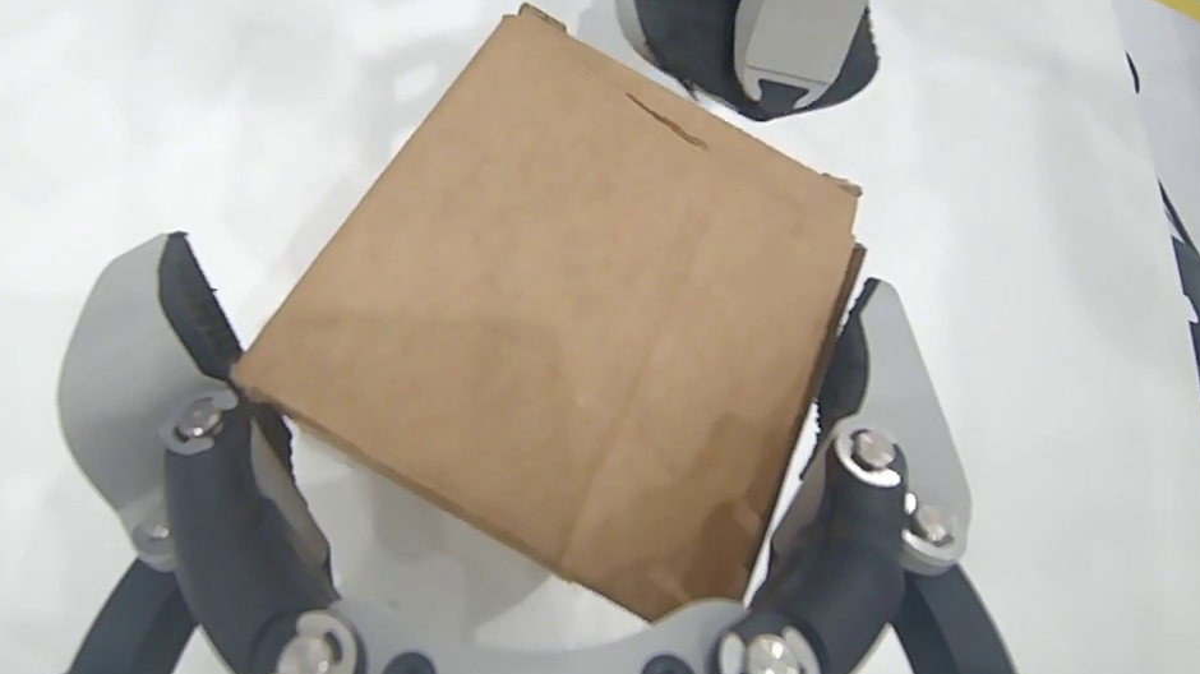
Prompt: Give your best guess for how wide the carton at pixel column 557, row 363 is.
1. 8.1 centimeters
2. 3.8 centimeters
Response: 1

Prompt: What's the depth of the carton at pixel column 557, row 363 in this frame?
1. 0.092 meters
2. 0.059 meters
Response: 1

